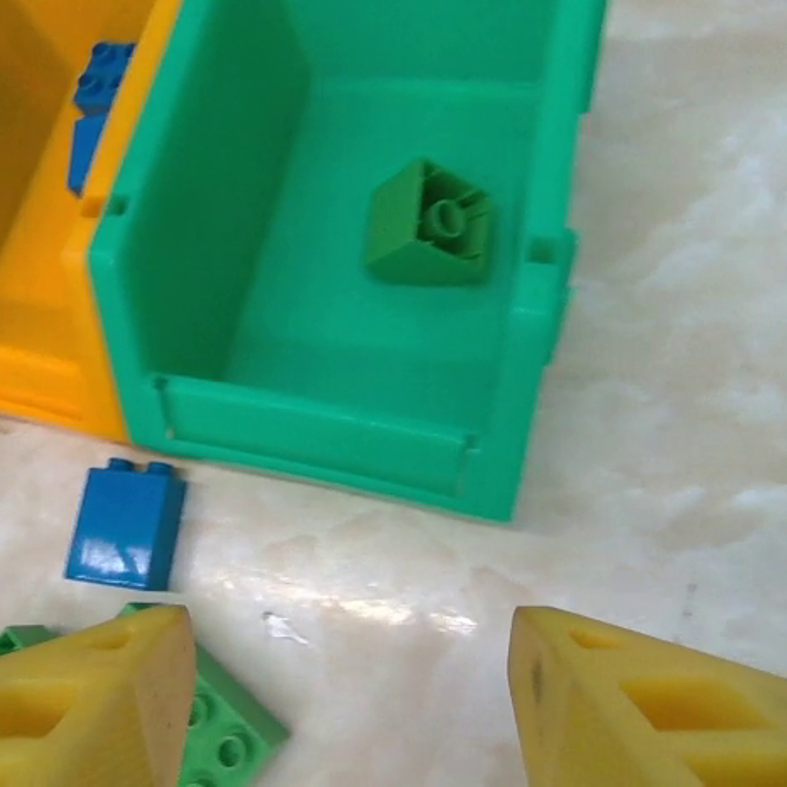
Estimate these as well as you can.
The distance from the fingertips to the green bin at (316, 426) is 9.8 cm.
